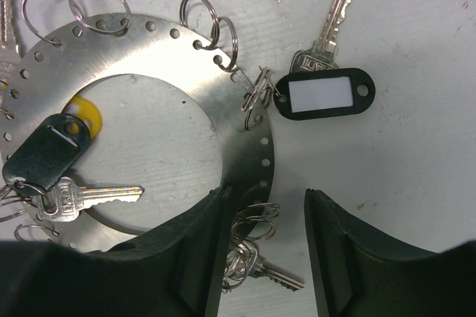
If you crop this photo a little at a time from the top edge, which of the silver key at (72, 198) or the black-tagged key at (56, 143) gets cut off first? the black-tagged key
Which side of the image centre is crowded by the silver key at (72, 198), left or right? left
